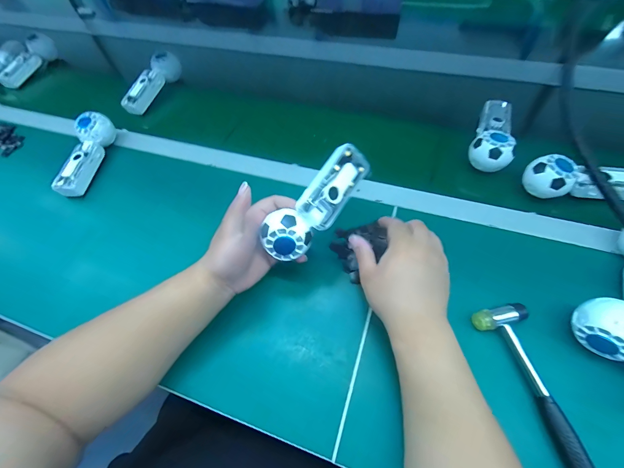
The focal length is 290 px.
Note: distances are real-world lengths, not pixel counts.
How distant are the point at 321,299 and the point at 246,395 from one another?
5.96 inches

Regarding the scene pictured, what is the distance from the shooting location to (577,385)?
39.9cm

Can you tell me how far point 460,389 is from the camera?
0.273m

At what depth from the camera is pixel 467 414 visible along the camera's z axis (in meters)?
0.263

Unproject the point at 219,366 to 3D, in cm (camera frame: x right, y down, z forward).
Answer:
(-11.9, 17.0, 37.5)

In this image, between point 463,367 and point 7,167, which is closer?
point 463,367

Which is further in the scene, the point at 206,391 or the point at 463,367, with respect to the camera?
the point at 206,391

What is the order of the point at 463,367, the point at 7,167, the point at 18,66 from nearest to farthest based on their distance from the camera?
the point at 463,367, the point at 7,167, the point at 18,66

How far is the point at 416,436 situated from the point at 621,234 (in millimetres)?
385

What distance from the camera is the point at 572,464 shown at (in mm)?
287

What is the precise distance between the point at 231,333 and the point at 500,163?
47.5 centimetres

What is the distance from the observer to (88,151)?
54.4 centimetres

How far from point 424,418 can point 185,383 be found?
27.6 cm

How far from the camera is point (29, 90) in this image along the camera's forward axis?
2.536 feet

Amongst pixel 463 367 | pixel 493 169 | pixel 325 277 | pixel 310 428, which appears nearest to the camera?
pixel 463 367

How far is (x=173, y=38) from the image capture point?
1.000 metres

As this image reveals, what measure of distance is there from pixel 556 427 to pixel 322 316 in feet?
0.886

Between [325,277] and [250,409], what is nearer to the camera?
[250,409]

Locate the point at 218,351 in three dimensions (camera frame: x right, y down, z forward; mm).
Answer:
(-121, 153, 382)

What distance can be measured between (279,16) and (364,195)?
0.758 m

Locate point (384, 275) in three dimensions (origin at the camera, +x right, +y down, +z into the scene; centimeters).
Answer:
(7.9, 4.5, 32.1)

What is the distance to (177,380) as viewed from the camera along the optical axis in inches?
14.23

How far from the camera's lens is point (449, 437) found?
0.843ft
